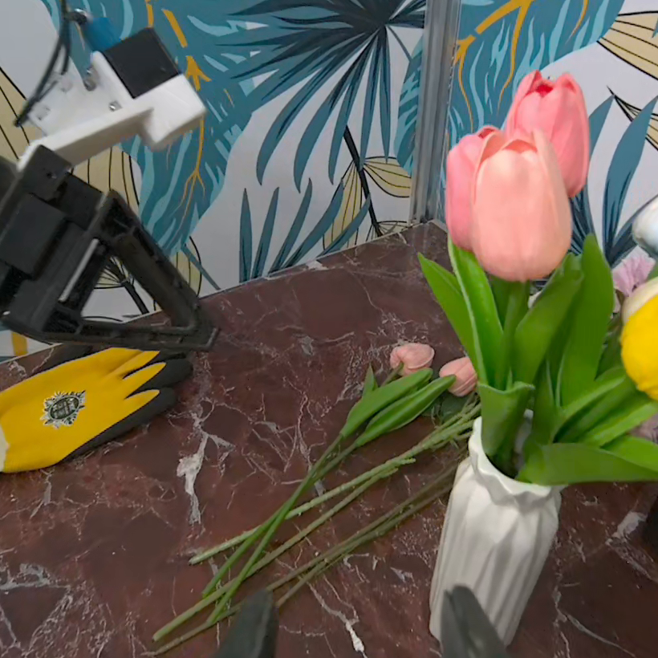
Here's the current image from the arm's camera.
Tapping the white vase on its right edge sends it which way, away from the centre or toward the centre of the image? toward the centre
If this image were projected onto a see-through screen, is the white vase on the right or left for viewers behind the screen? left
